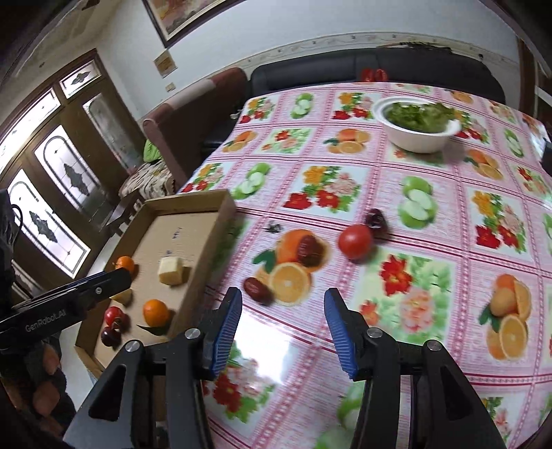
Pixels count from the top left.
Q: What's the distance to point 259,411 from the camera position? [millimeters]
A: Maybe 134 millimeters.
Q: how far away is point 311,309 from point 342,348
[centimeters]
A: Straight line: 10.8 centimeters.
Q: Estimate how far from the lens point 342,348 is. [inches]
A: Point 342,348 sits about 3.0 inches away.
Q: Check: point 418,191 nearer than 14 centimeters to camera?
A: nope
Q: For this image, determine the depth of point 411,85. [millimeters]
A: That's 318 millimeters.
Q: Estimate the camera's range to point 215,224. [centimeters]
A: I'd say 24.0 centimeters.
